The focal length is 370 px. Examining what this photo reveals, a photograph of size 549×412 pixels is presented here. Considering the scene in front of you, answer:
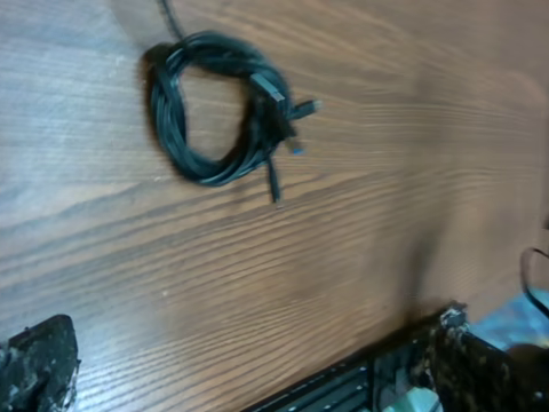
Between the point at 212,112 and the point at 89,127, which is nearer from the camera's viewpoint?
the point at 89,127

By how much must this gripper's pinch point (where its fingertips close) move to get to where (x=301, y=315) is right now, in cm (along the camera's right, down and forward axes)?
(3.1, 7.3, 27.0)

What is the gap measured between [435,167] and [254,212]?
30.6cm

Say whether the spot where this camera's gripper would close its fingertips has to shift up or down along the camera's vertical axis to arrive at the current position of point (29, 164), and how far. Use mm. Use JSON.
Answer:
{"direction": "up", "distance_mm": 58}

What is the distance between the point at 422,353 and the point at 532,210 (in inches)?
19.76

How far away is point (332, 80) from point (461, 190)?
316 millimetres

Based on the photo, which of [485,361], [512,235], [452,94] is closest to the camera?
[485,361]

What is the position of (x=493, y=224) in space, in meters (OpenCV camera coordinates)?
(0.379, 0.033, 0.657)

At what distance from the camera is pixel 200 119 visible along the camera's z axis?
0.901 ft

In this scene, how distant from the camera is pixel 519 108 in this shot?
685mm

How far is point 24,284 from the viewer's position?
21.0 centimetres

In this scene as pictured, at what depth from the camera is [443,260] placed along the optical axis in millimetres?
547

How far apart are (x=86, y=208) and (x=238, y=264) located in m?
0.129

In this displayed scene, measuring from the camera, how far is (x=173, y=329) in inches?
10.86

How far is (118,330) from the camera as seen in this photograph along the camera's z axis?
24.9cm

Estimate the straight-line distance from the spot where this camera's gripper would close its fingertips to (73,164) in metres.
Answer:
0.182

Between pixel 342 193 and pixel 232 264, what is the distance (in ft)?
0.480

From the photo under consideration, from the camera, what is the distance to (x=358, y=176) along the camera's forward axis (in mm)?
402

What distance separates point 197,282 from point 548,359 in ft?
1.158

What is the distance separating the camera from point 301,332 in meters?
0.367

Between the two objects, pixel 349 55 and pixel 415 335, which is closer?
pixel 349 55

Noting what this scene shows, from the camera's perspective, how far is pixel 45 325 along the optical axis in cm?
8.2

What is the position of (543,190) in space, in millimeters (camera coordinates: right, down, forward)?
(582, -33, 823)

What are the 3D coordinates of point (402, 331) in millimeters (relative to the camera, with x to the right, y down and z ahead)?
(166, 164, 491)

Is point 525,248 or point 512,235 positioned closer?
point 512,235

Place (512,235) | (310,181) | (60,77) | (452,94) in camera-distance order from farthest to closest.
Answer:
(512,235), (452,94), (310,181), (60,77)

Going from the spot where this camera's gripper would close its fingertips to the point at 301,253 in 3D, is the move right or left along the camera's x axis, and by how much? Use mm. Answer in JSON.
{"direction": "right", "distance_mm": 30}
